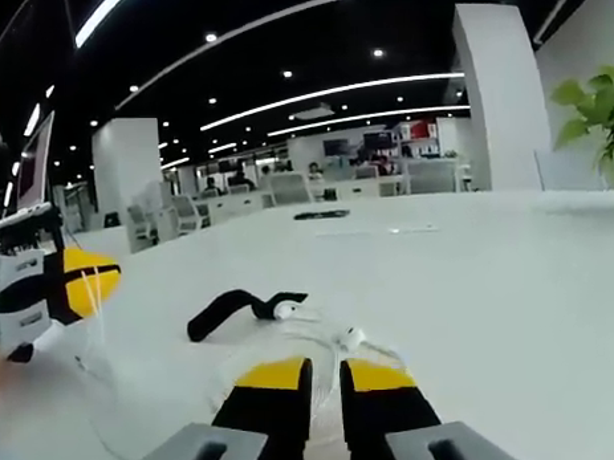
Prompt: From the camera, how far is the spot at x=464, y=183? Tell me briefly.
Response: Looking through the camera, the spot at x=464, y=183 is about 202.0 cm away.

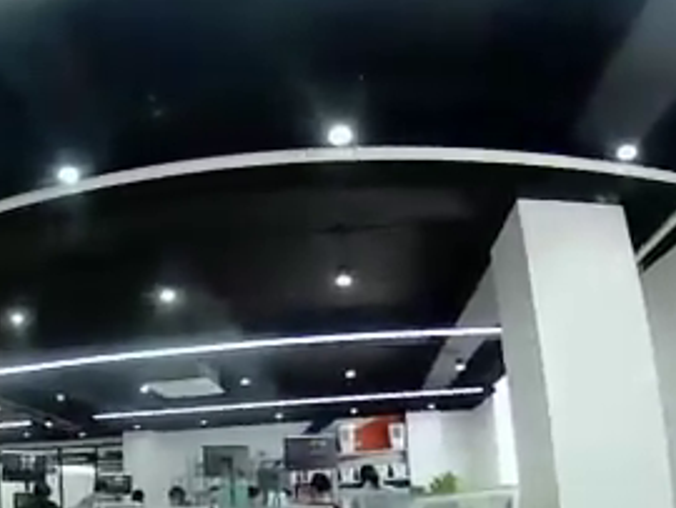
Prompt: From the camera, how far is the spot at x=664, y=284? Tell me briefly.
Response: Looking through the camera, the spot at x=664, y=284 is about 349.4 cm away.

